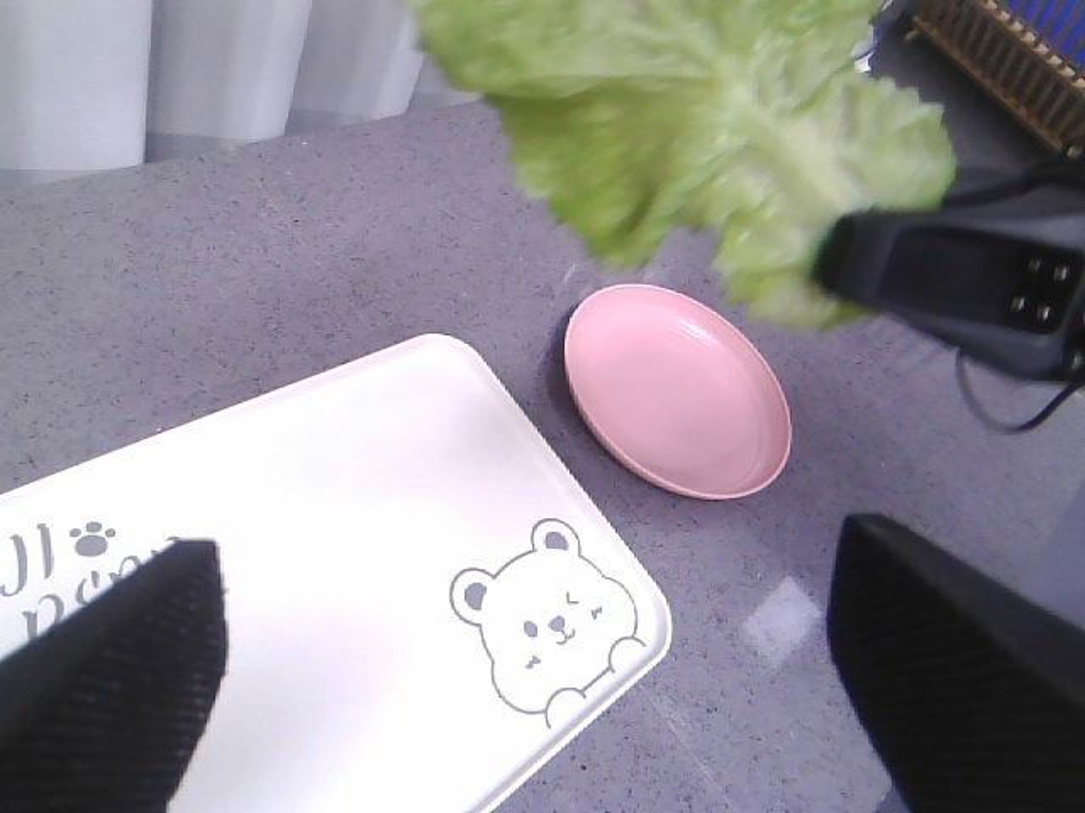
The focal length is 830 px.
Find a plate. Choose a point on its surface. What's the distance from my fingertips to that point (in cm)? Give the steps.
Where the fingertips would meet: at (526, 578), depth ≈ 12.0 cm
Plate: at (672, 388), depth ≈ 66.7 cm
Ahead = object depth - fingertip depth = 66.7 - 12.0 = 54.7 cm
Right of the fingertips ≈ 11.8 cm
Down from the fingertips ≈ -1.5 cm
Total distance = √(ahead² + right² + down²) = √(54.7² + 11.8² + (-1.5)²) = 56.0 cm
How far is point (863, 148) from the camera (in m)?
0.217
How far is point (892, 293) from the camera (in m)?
0.227
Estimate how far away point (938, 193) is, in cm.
23.2
